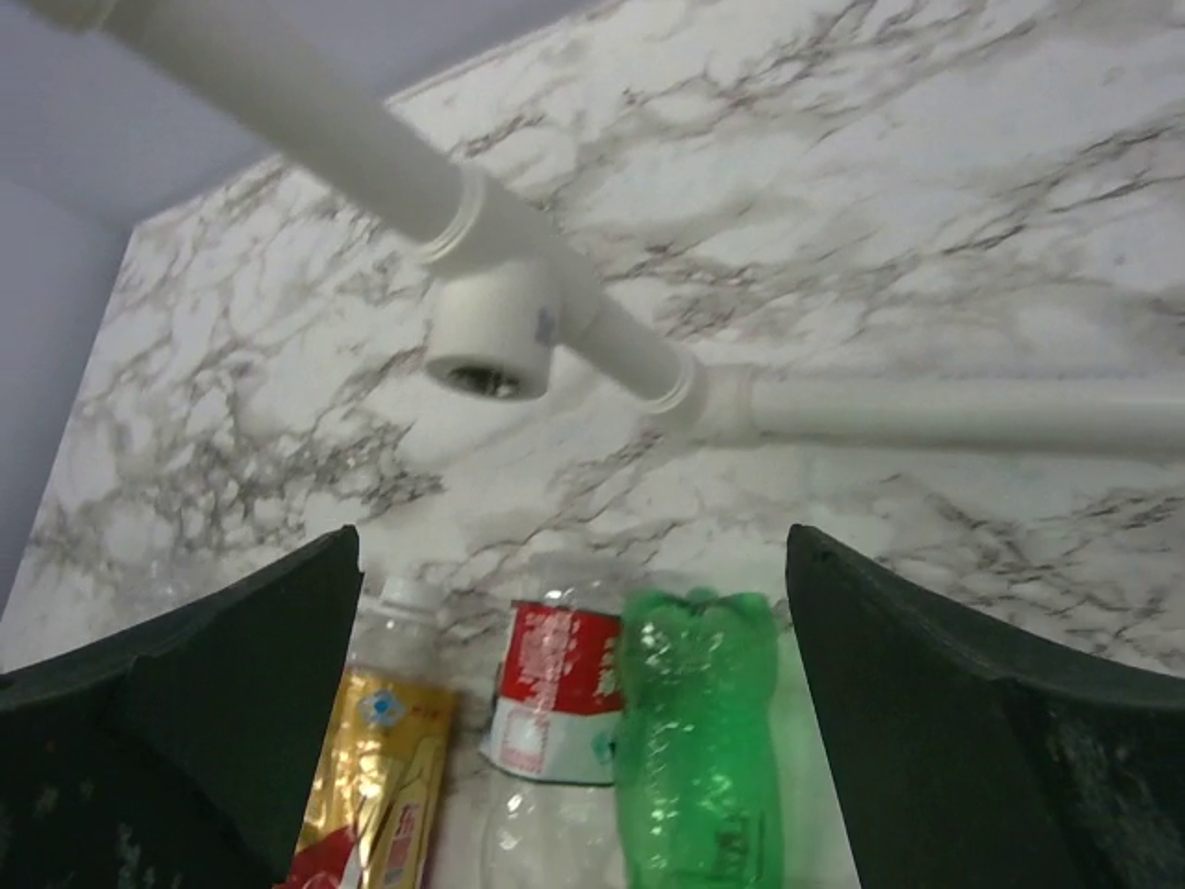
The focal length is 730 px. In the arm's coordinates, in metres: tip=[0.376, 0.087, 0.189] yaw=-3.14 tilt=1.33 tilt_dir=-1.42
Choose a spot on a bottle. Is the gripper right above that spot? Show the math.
Bottle: pixel (697, 658)
Spot straight below the gripper: (779, 636)
Offset right in the image ≈ -0.024 m
Offset up in the image ≈ -0.007 m
Image right, in the arm's axes = (cos(yaw), sin(yaw)) = (cos(-3.14), sin(-3.14)) = (-1.000, -0.002)
Image up, in the arm's axes = (-sin(yaw), cos(yaw)) = (0.002, -1.000)
Move = offset right * image right + offset up * image up = -0.024 * (-1.000, -0.002) + (-0.007) * (0.002, -1.000) = (0.024, 0.007) m
New position = tip + move = (0.376, 0.087) + (0.024, 0.007) = (0.400, 0.094) m
Distance to move = sqrt(0.024^2 + 0.007^2) = 0.025 m
Lined up (within 0.02 m)? 0.025 >= 0.02, so no
